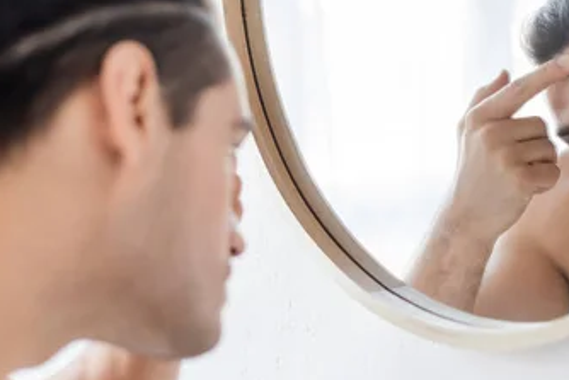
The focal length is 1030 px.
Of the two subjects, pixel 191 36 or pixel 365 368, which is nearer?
pixel 191 36

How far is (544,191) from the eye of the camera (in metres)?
0.63

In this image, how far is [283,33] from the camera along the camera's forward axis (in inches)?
32.2

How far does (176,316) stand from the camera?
0.61 meters

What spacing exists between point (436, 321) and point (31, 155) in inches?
11.3

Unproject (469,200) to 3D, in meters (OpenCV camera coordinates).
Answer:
(0.12, 0.01, 0.68)

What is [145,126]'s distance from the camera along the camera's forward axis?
0.57 metres

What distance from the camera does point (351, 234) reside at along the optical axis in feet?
2.50

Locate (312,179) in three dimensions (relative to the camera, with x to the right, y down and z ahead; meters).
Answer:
(0.02, -0.01, 0.79)

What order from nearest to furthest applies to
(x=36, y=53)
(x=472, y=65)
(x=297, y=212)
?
(x=36, y=53), (x=472, y=65), (x=297, y=212)

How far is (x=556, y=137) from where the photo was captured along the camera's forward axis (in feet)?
2.02

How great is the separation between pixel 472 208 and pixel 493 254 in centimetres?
3

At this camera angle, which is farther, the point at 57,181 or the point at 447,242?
the point at 447,242

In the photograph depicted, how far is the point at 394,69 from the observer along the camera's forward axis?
0.73 metres

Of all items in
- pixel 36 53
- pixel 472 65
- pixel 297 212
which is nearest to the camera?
pixel 36 53

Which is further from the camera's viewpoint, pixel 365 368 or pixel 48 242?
pixel 365 368

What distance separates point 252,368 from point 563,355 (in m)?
0.35

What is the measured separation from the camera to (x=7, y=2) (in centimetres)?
56

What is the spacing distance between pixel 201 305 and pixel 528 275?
8.0 inches

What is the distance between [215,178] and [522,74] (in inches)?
7.8

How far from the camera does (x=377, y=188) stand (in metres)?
0.74

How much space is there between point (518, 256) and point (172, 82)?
0.79 ft

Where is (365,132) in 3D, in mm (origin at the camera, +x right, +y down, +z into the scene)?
(59, -43, 754)
